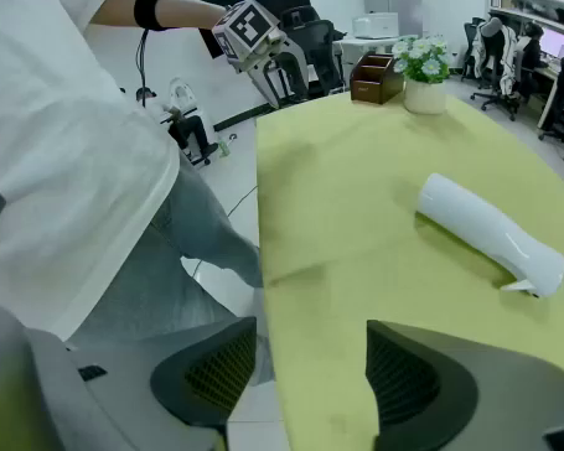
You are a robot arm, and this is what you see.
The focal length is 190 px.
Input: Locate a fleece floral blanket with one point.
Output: can't see any fleece floral blanket
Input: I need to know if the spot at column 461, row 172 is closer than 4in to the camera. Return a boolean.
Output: false
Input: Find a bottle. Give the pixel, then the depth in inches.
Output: column 489, row 233, 4.7in
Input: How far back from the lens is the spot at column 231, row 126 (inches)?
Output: 106.7in
